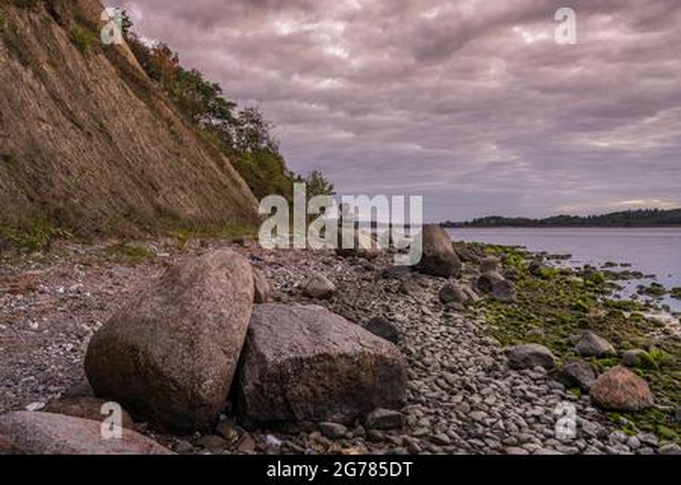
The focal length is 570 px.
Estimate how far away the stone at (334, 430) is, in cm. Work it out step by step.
Edge pixels: (318, 428), (347, 431)
True size ~ 35.3 cm
Apparent size = sqrt((347 - 318)**2 + (431 - 428)**2) = 29 px
Depth = focal length * true size / apparent size = 570 * 35.3 / 29 = 693.8 cm
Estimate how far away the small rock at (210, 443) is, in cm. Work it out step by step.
Edge pixels: (194, 443), (226, 444)
True size ~ 36.8 cm
Apparent size = sqrt((226 - 194)**2 + (444 - 443)**2) = 32 px
Depth = focal length * true size / apparent size = 570 * 36.8 / 32 = 655.5 cm
